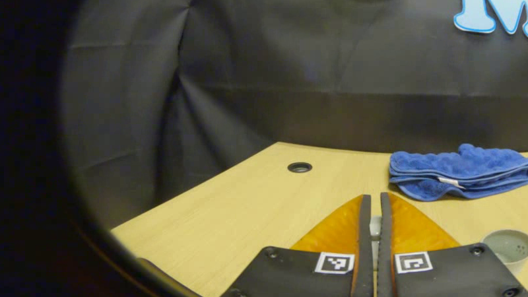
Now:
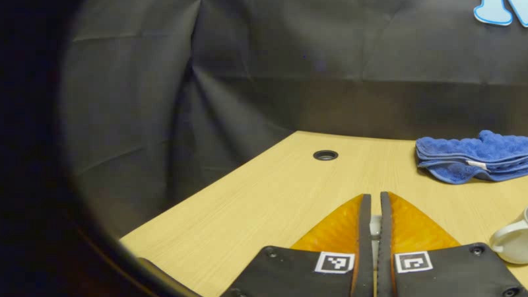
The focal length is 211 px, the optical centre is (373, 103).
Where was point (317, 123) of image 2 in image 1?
[297, 134]
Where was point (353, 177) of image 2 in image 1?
[322, 190]
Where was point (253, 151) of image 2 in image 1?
[233, 160]
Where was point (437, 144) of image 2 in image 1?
[408, 160]
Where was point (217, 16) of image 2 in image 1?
[202, 27]
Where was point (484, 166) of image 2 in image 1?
[457, 183]
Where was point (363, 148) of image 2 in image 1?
[338, 161]
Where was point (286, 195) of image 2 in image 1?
[254, 205]
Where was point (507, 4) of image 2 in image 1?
[491, 11]
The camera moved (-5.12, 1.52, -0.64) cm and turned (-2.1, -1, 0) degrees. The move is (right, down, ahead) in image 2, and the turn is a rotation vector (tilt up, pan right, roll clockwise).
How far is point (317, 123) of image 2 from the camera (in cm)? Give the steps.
Match in image 1: (297, 134)
Lens distortion: too large to triangulate
Depth: about 59.5 cm
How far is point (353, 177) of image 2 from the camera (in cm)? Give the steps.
Match in image 1: (322, 190)
Lens distortion: too large to triangulate
Depth: about 36.6 cm
